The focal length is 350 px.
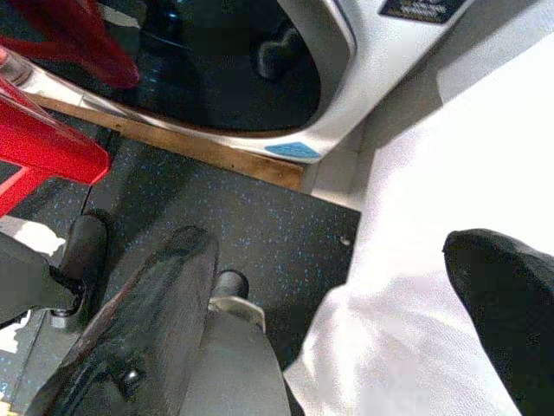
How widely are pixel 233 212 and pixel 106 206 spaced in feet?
0.734

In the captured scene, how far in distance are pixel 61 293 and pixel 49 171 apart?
0.181 metres

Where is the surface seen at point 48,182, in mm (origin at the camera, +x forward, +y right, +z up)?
(620, -409, 42)

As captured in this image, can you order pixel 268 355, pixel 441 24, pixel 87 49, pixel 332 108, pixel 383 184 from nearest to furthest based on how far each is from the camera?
pixel 268 355 < pixel 441 24 < pixel 383 184 < pixel 332 108 < pixel 87 49

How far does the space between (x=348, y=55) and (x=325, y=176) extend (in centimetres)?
58.6

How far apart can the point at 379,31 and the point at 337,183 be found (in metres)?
0.591

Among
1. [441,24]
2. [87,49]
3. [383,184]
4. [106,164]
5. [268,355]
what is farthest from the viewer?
[106,164]

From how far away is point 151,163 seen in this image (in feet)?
2.057

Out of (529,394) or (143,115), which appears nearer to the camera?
(529,394)

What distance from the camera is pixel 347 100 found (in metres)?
0.369

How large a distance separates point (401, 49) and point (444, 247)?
8.49 inches

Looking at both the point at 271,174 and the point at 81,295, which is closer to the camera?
the point at 81,295

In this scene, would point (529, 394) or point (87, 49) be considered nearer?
point (529, 394)

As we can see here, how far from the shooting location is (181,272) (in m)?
0.071

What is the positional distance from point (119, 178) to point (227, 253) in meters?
0.234

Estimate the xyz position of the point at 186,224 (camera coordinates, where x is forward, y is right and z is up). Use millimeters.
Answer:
(620, -160, -33)

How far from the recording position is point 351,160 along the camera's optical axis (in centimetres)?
82.1

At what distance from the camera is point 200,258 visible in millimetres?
82

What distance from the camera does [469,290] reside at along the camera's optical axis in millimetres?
89

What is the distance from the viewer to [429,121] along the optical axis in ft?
0.836

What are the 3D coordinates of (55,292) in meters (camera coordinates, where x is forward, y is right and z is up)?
(0.483, -0.307, -0.121)

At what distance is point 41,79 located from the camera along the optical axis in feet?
2.512

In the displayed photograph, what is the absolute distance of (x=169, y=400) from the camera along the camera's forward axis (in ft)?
0.207
